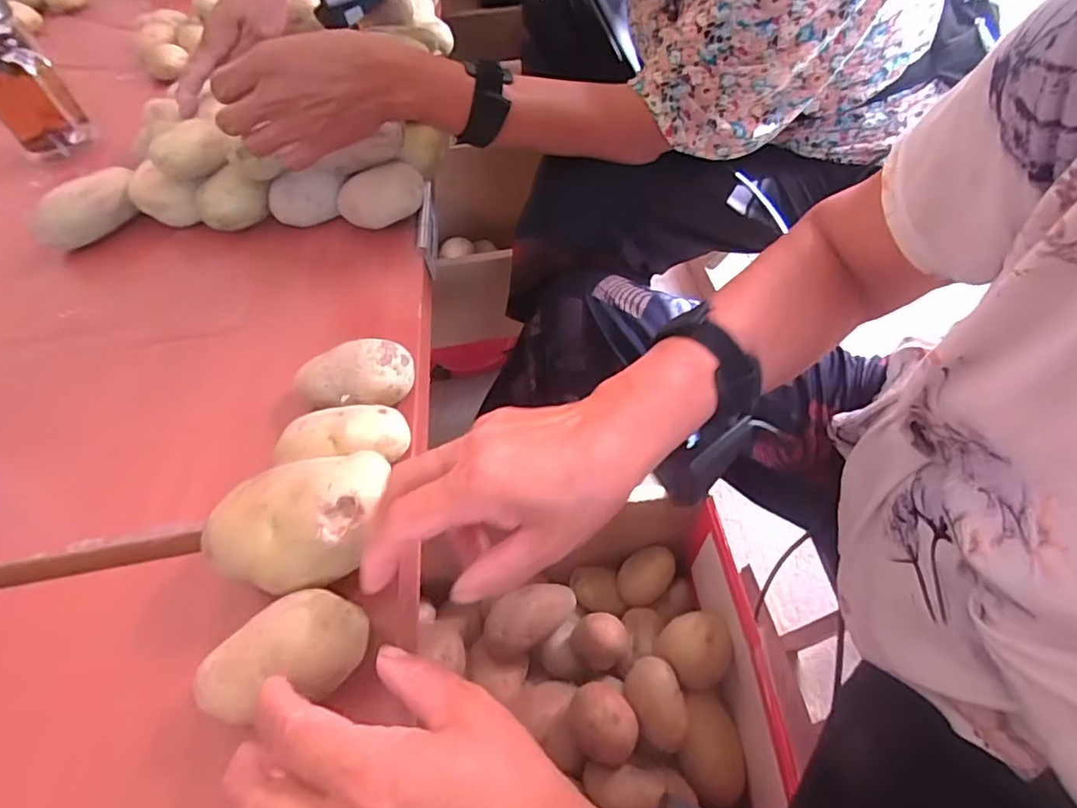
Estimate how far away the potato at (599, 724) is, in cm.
44.6
